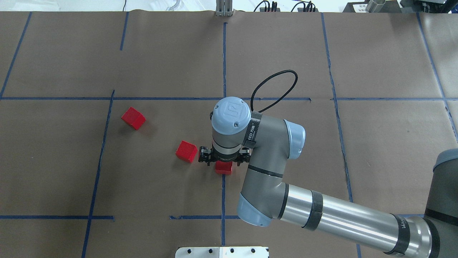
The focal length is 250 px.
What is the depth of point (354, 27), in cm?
102.0
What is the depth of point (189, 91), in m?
0.91
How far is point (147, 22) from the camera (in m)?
1.01
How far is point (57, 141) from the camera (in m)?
0.83
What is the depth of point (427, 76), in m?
0.94
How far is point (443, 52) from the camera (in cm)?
97.8
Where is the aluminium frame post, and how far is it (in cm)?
(223, 8), 99.2 cm
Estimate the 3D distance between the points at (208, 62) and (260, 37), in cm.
23.7
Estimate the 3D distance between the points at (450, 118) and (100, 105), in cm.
123.6
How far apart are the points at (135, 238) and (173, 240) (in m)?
0.11
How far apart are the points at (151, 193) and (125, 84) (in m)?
0.41
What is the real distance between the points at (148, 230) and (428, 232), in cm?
67.6
